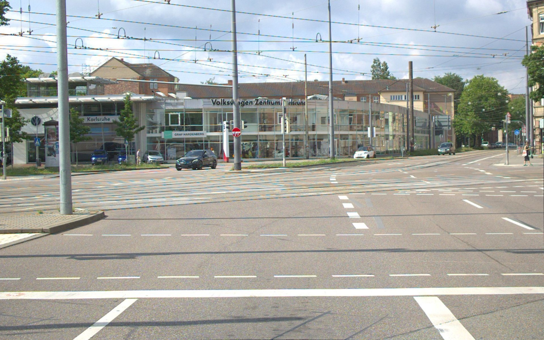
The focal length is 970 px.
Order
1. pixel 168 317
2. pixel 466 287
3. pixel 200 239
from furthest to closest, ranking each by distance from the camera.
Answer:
pixel 200 239
pixel 466 287
pixel 168 317

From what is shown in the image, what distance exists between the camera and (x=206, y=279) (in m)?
11.4

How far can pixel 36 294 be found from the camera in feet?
33.7

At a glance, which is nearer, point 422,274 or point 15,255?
point 422,274

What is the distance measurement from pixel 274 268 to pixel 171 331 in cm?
440

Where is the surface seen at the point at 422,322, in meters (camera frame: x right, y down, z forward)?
(1.36, 1.39, 8.71)

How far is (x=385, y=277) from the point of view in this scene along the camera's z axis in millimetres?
11823

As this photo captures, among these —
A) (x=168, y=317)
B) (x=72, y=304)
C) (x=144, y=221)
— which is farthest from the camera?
(x=144, y=221)

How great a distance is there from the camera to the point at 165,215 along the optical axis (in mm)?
22397

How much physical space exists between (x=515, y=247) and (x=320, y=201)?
37.7ft

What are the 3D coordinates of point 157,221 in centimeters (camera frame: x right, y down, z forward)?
(-240, 115, 2062)

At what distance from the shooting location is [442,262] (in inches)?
530

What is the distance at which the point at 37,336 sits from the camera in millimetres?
8040

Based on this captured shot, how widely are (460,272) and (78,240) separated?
23.0ft

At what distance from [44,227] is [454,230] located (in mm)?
7731

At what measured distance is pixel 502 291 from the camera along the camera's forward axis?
10566 millimetres

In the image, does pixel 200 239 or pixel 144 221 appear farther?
pixel 144 221

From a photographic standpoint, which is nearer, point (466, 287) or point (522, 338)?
point (522, 338)

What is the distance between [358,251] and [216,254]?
2224 mm

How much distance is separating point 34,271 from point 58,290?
1.78 metres

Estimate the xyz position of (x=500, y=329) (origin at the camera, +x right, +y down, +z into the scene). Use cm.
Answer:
(200, 141, 845)

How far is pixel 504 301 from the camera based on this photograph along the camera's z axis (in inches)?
394

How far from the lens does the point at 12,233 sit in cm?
1714
